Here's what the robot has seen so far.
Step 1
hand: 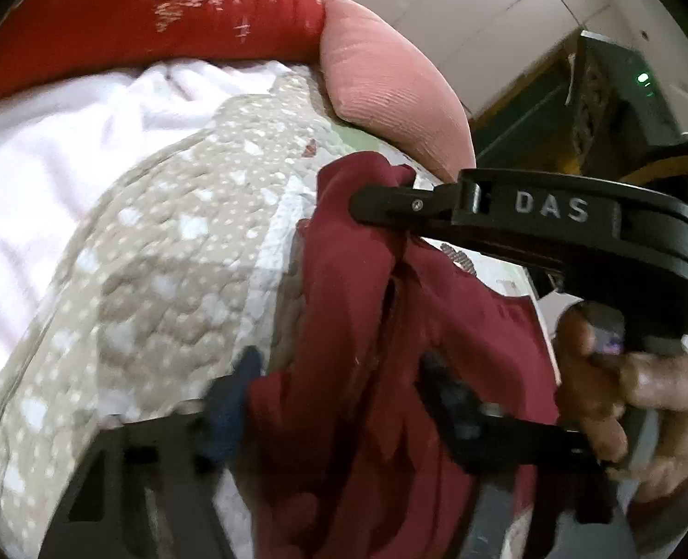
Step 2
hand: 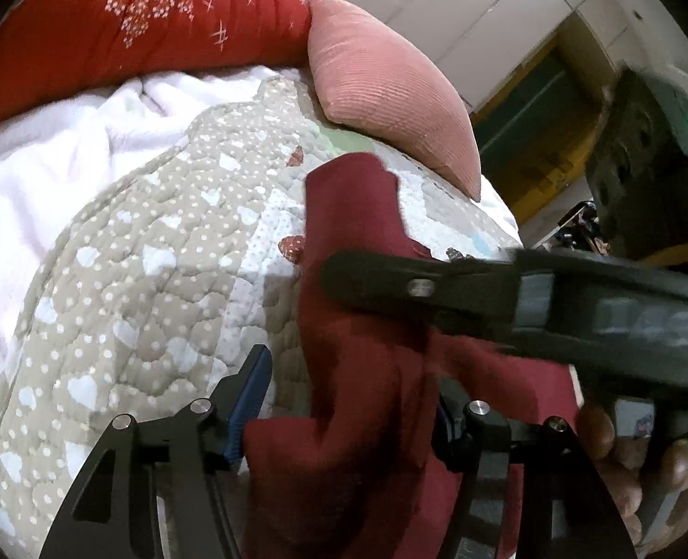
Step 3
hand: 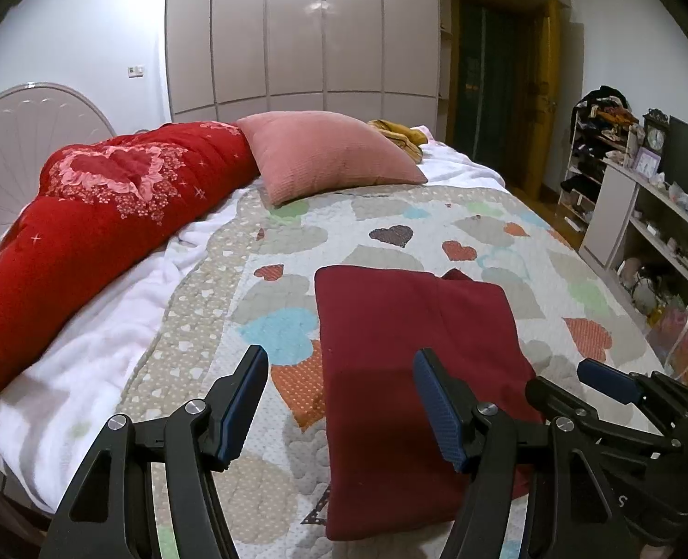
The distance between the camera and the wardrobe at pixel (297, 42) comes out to 1487 millimetres.
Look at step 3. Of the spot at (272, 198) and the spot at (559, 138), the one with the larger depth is the spot at (559, 138).
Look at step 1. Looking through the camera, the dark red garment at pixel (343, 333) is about 98 millimetres away.
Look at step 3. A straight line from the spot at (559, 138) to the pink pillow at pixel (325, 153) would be 2458 millimetres long.
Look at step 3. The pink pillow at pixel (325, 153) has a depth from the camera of 559 millimetres.
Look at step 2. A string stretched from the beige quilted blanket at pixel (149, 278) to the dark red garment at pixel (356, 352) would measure 94 millimetres.
